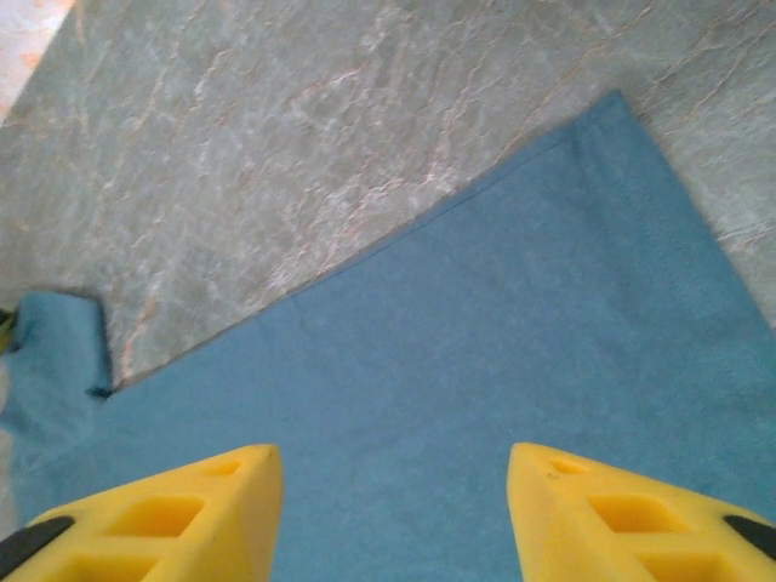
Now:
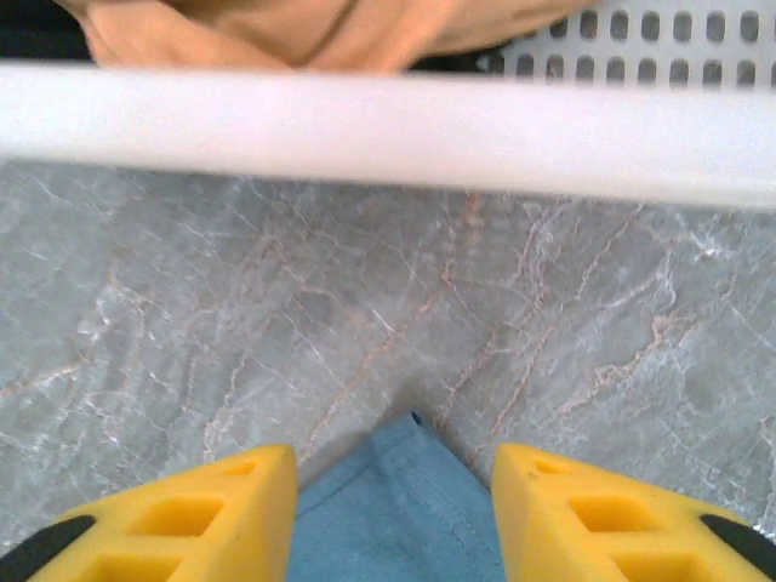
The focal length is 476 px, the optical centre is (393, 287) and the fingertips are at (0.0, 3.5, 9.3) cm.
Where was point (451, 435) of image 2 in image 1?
[646, 122]
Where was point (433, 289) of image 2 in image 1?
out of view
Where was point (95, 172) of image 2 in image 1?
out of view
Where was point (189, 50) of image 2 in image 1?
out of view
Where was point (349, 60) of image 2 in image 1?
out of view
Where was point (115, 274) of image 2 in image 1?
out of view
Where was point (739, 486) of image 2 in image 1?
out of view
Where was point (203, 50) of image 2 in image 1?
out of view
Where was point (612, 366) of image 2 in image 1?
out of view
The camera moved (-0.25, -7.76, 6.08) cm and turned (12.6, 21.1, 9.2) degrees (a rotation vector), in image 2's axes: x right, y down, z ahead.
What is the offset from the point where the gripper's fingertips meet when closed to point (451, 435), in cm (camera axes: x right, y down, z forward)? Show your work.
Same point in image 1: (646, 122)
Lens distortion: small
With the camera's turn undone = (646, 122) rotated by (-12.6, -21.1, -9.2) degrees = (427, 224)
Shift in y = 224 − 435 = -211 px
Pixels from centre = 224 − 287 = -63 px
Depth = (focal length × move down − pixels from centre × move ahead) / shift = (476 × (-7.76) − (-63) × 6.08) / (-211) = (-3693.76 − (-383.04)) / (-211) = -3310.72 / (-211) = 15.7 cm
Right of the camera = (x − centre x) × depth / focal length = (451 − 393) × 15.7 / 476 = 1.9 cm
Down from the camera = (y − centre y) × depth / focal length = (435 − 287) × 15.7 / 476 = 4.9 cm
Offset = (right, down, depth) − fingertips = (1.9, 4.9, 15.7) − (0.0, 3.5, 9.3) = (1.9, 1.4, 6.4) cm
Would closing now pinch that exact spot? no
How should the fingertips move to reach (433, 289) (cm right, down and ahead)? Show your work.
Same point in image 1: out of view, so can't triangulate
Estimated depth ≈ 16.0 cm
Right of the camera = (x − centre x) × depth / focal length = (433 − 393) × 16.0 / 476 = 1.3 cm
Down from the camera = (y − centre y) × depth / focal length = (289 − 287) × 16.0 / 476 = 0.1 cm
Offset = (right, down, depth) − fingertips = (1.3, 0.1, 16.0) − (0.0, 3.5, 9.3) = (1.3, -3.4, 6.7) cm
Would closing now pinch that exact spot? no
